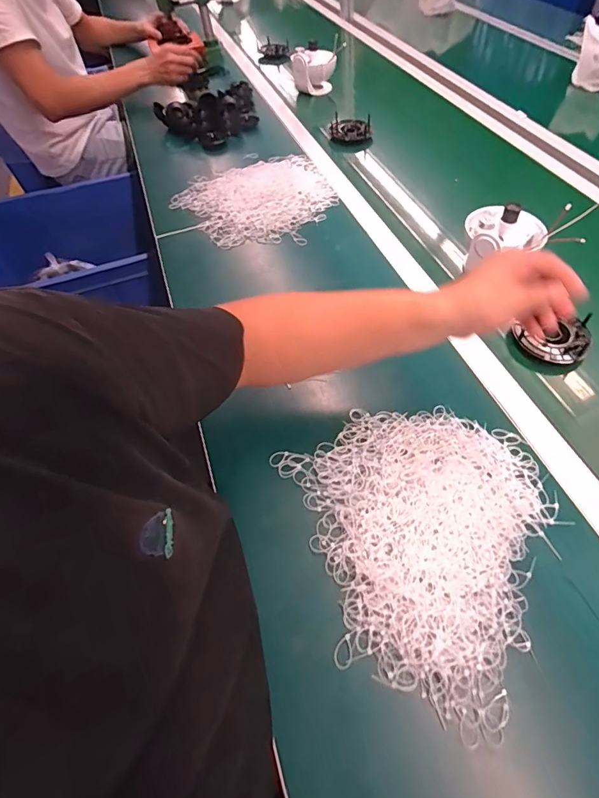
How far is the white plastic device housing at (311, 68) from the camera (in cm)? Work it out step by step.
Opposite edges: (314, 46), (314, 96)
Physical size ≈ 13.3 cm
Apparent size = 96 − 46 = 50 px
Focal length ≈ 420 px
Depth = focal length × physical size ÷ apparent size = 420 × 13.3 ÷ 50 = 111.7 cm
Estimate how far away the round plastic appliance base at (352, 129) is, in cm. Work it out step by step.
Opposite edges: (326, 131), (372, 131)
Physical size ≈ 10.5 cm
Apparent size = 372 − 326 = 46 px
Depth = focal length × physical size ÷ apparent size = 420 × 10.5 ÷ 46 = 95.9 cm
